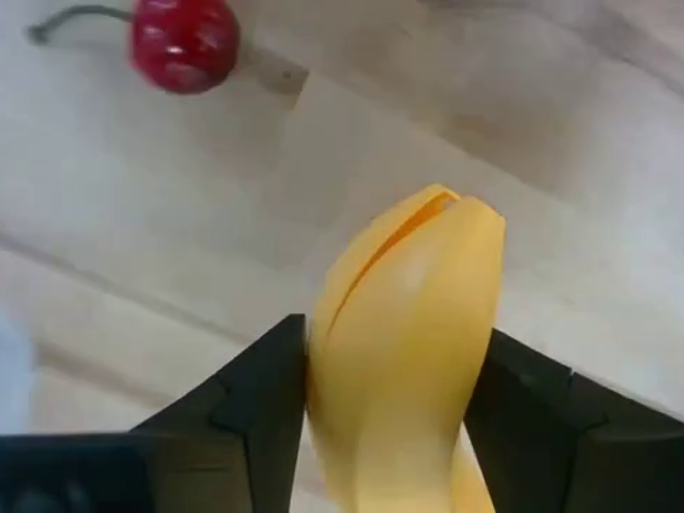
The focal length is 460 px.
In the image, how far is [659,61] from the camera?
114 millimetres

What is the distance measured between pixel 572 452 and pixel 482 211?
0.136 feet

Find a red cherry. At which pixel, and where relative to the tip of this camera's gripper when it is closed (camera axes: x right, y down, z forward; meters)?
[184, 42], offset (-0.045, -0.064, -0.012)

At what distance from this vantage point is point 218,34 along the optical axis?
0.100 m

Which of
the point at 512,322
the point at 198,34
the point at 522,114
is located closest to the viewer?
the point at 198,34

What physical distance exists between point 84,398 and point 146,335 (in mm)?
42

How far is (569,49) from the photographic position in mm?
114

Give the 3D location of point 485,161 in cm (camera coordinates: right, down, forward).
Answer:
(4.0, -2.6, 12.8)

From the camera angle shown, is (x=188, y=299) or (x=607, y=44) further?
(x=188, y=299)

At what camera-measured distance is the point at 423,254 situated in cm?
7.9

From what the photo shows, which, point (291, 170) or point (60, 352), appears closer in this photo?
point (291, 170)

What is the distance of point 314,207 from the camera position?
138 mm

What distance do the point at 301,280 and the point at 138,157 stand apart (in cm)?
6.0

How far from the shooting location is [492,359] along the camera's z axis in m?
0.083

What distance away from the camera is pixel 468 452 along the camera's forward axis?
92mm

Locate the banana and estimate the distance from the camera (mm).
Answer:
(408, 342), 77 mm

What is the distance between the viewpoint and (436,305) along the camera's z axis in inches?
3.00

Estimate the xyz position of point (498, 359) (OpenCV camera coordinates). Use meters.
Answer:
(0.028, 0.018, 0.081)

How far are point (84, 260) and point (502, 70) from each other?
0.450 ft
